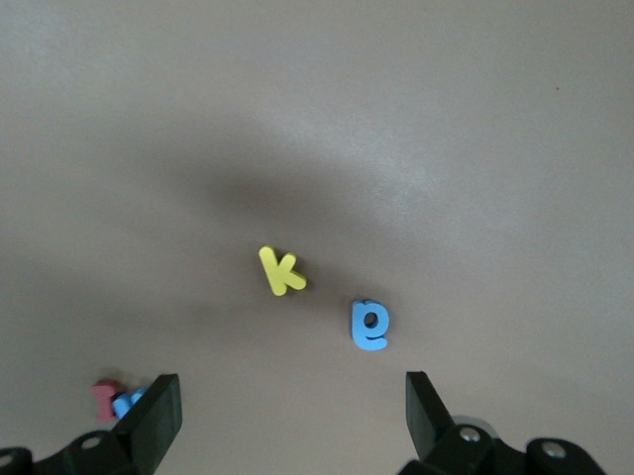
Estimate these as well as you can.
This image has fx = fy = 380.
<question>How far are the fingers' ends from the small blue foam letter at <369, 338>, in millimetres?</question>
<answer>103 millimetres</answer>
